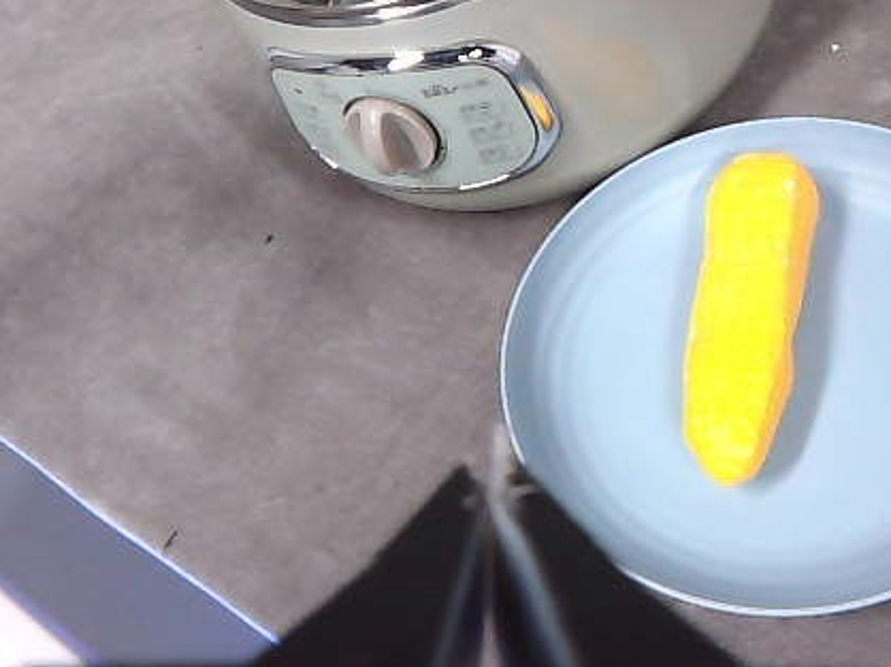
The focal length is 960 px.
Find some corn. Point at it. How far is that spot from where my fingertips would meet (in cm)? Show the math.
Where the fingertips would meet: pixel (491, 482), depth ≈ 13.4 cm
Corn: pixel (751, 320), depth ≈ 33.6 cm
Forward = object depth − fingertip depth = 33.6 − 13.4 = 20.2 cm
Right of the fingertips ≈ 9.1 cm
Down from the fingertips ≈ -1.8 cm
Total distance = √(forward² + right² + down²) = √(20.2² + 9.1² + (-1.8)²) = 22.2 cm
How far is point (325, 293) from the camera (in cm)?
46.3
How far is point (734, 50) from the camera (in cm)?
40.4
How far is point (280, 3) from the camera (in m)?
0.38
